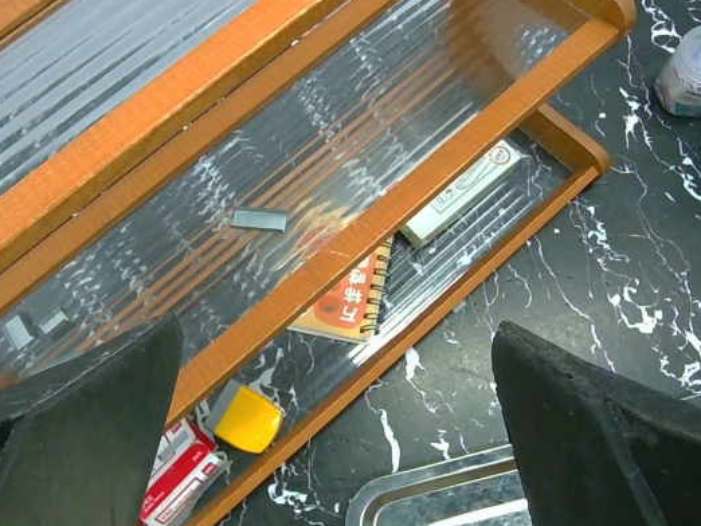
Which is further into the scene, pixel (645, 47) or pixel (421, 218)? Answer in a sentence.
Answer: Looking at pixel (645, 47) and pixel (421, 218), the one further back is pixel (645, 47).
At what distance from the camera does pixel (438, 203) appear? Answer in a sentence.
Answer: The distance from the camera to pixel (438, 203) is 432 mm.
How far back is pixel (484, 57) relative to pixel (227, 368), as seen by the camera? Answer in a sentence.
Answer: The extra depth of pixel (484, 57) over pixel (227, 368) is 61 mm.
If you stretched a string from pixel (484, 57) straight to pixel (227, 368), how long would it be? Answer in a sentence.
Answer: From pixel (484, 57) to pixel (227, 368) it is 254 mm.
